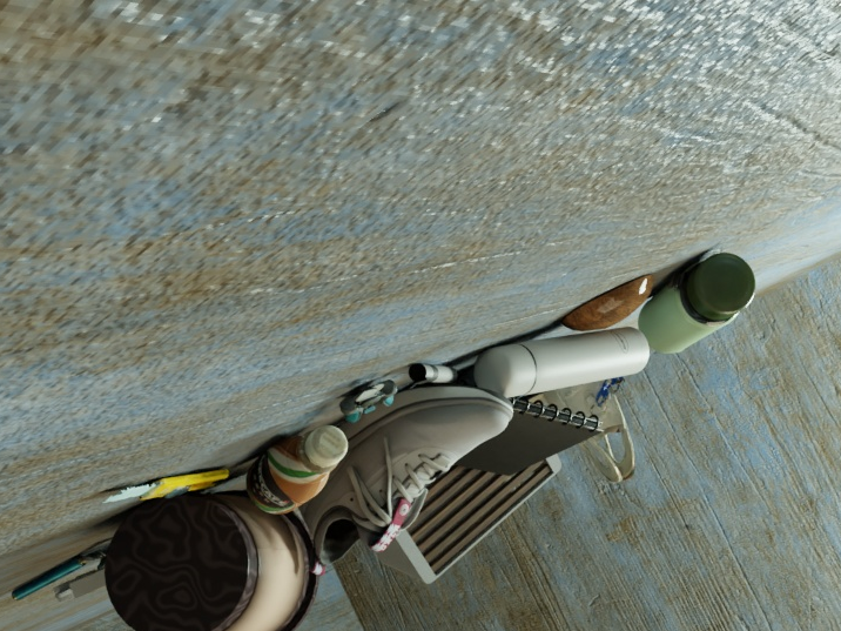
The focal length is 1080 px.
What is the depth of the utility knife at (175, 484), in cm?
87.4
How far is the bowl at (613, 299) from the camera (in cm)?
109.5
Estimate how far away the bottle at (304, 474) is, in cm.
95.2
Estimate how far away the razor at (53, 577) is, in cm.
112.6
